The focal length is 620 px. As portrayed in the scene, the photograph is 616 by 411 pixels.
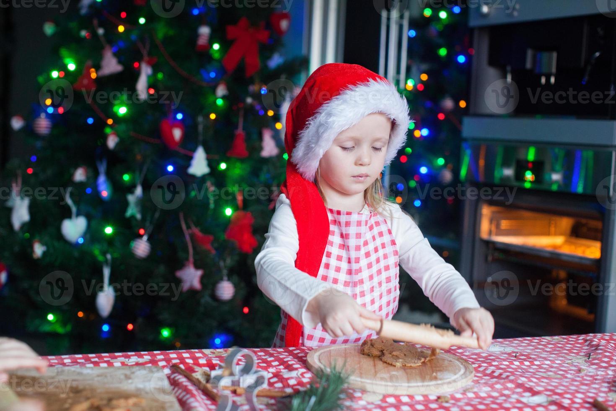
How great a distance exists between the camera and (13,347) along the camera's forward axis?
0.83 m

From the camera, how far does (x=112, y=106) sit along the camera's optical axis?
2723 mm

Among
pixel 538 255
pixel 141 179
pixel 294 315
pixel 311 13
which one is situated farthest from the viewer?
pixel 311 13

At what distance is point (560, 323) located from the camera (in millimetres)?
2287

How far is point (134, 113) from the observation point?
268 cm

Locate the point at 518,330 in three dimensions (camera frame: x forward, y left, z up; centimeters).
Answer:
(240, -82, -48)

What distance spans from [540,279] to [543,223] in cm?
22

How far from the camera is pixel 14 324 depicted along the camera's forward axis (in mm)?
3410

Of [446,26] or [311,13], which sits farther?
[311,13]

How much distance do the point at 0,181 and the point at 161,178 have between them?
126 cm

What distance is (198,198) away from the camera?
2.72 meters

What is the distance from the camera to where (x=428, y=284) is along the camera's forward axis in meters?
1.33

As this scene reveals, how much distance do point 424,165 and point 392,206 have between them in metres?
1.28

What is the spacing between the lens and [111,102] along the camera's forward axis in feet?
8.96

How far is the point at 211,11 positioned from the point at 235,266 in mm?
1148

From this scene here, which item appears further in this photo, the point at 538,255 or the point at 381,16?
the point at 381,16

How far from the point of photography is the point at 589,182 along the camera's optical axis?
2.11m

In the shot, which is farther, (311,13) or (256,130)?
(311,13)

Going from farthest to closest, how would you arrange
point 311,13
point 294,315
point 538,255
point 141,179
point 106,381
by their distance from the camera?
1. point 311,13
2. point 141,179
3. point 538,255
4. point 294,315
5. point 106,381

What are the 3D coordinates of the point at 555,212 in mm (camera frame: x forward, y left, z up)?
(2223, -889, -26)

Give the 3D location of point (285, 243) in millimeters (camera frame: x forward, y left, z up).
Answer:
(1312, 48, -81)

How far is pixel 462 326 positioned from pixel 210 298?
177 centimetres

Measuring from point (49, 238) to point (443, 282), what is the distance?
2046 mm
